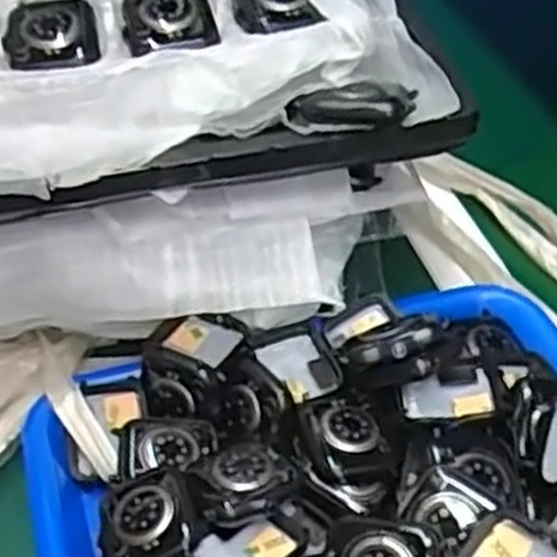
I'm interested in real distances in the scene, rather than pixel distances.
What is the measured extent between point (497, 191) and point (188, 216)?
8.78 inches

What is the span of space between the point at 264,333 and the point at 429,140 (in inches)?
4.44

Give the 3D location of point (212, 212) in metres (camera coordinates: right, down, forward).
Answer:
(-0.028, -0.028, 0.396)

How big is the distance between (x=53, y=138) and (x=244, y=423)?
145 mm

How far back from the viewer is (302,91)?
390mm

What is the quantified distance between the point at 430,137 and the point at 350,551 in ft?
0.57

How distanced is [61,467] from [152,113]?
0.525 ft

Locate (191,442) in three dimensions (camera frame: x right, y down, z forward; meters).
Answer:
(-0.038, 0.071, 0.395)

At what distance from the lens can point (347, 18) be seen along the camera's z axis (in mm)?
384

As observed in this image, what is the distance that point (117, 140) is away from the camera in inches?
14.46

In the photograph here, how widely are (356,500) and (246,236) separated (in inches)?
4.78

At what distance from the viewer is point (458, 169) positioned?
554mm

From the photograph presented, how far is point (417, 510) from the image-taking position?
0.35 m

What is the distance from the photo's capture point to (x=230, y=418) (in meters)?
0.41

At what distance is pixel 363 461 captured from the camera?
1.236 feet

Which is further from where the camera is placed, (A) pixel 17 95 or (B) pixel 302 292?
(B) pixel 302 292

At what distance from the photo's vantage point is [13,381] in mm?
429

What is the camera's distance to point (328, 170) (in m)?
0.41

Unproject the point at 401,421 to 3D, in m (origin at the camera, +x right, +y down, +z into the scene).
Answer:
(0.051, 0.060, 0.390)
